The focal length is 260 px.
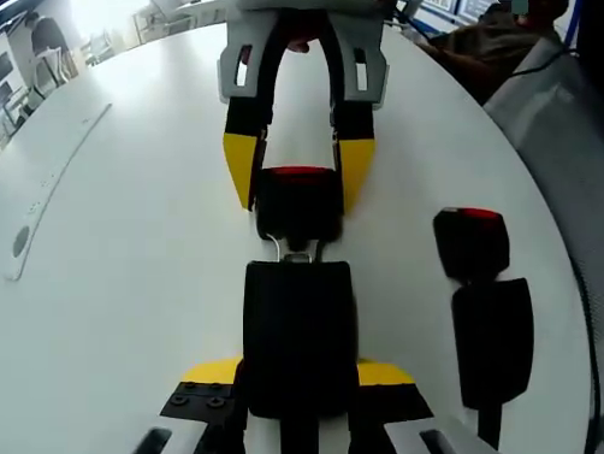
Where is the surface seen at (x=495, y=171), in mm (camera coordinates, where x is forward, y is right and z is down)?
(206, 202, -60)

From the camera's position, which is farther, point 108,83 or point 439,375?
point 108,83

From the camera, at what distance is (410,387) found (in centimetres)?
7.3

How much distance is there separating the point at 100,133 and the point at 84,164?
63 millimetres

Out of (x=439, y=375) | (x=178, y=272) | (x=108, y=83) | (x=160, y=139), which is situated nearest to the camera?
(x=439, y=375)

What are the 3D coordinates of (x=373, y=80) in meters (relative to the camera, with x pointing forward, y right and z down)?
(0.125, 0.041, -0.085)

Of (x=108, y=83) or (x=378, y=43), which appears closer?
(x=378, y=43)

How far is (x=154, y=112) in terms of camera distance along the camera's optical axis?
25.4cm

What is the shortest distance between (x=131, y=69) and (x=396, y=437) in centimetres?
64.7

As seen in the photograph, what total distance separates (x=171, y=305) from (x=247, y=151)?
10.4cm

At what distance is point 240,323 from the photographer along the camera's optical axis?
0.133m

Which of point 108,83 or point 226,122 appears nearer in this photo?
point 226,122

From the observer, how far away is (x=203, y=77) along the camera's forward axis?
0.298m

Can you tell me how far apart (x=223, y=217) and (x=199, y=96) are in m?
0.193

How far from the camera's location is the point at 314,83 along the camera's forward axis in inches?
10.81

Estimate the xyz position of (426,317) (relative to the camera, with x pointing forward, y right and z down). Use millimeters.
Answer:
(135, 76, 54)

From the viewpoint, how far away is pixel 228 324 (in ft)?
0.435

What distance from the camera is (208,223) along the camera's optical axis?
0.552ft

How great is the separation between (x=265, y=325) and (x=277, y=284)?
2.0 cm

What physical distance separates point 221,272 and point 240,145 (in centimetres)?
7.7

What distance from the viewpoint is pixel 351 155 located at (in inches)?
5.50

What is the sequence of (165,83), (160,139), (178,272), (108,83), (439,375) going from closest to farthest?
(439,375)
(178,272)
(160,139)
(165,83)
(108,83)

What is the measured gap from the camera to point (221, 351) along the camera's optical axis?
124 millimetres
